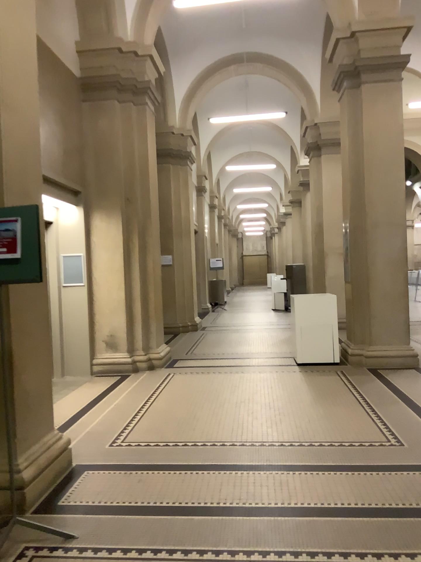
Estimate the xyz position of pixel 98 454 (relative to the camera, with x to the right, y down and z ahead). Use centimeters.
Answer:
(-89, 138, 369)

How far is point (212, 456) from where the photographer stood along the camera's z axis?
3568 mm

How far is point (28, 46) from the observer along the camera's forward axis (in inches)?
121

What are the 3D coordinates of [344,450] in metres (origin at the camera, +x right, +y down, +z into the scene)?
(1.02, 1.31, 3.58)

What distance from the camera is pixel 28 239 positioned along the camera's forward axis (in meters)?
2.40

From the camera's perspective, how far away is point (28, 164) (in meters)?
3.10

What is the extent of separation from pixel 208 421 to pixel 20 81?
3.15m

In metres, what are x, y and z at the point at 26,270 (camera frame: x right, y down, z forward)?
(-0.96, -0.05, 2.42)

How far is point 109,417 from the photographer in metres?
4.56

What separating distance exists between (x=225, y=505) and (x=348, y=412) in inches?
76.4

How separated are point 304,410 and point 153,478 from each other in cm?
180

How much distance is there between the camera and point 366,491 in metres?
2.94

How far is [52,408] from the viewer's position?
3.60 meters

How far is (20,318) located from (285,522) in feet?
6.62

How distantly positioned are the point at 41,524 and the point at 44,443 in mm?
715

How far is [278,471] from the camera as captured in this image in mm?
3268

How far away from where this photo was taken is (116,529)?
2.62 m
